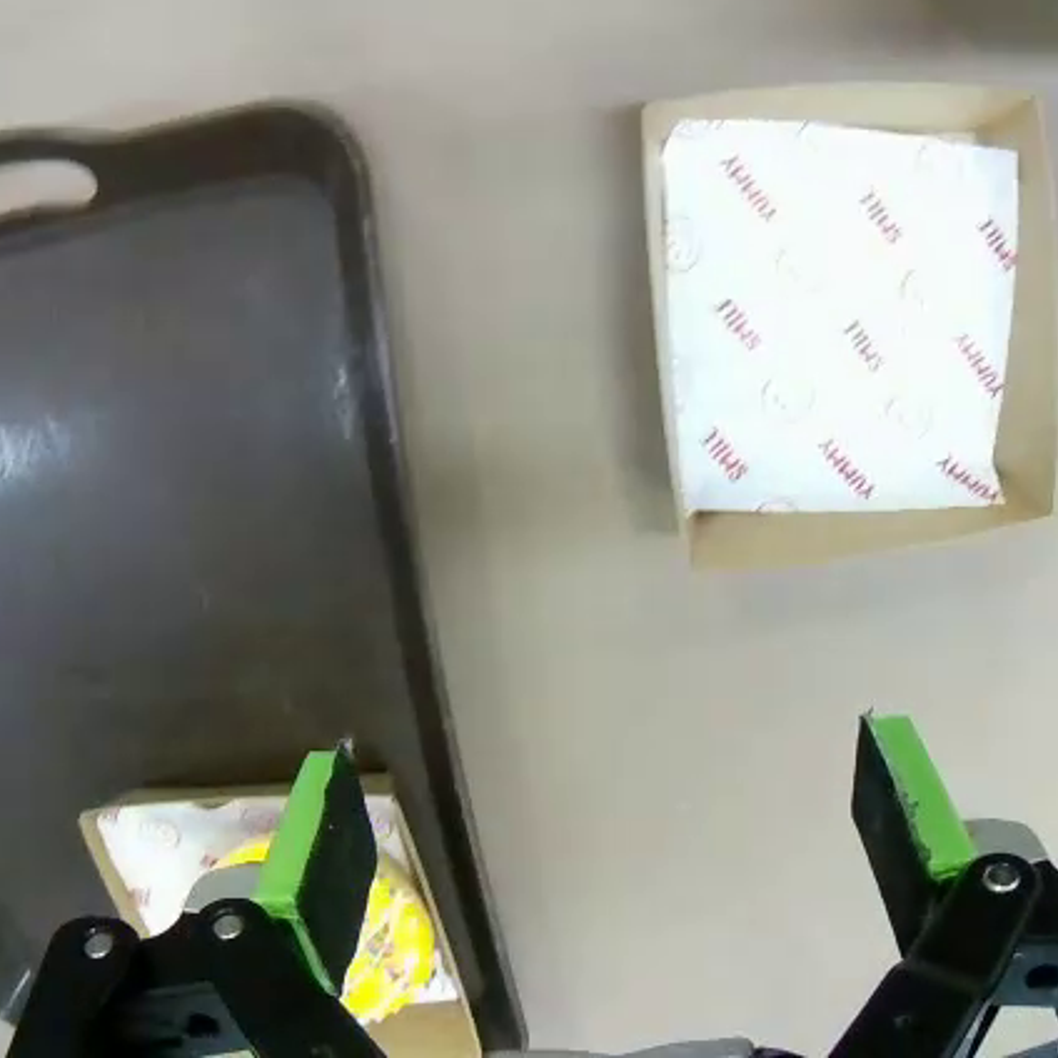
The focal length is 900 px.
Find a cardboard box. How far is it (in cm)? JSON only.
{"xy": [959, 111], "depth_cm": 27.3}
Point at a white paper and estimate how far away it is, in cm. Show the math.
Pixel: (842, 260)
Opposite edges: (839, 128), (839, 510)
Size in pixels = 510 - 128 = 382 px
Real size ≈ 13.2 cm
Depth = focal length × real size / size in pixels = 900 × 13.2 / 382 = 31.1 cm
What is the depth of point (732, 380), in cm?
30.0
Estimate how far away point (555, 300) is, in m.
0.290
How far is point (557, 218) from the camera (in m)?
0.285
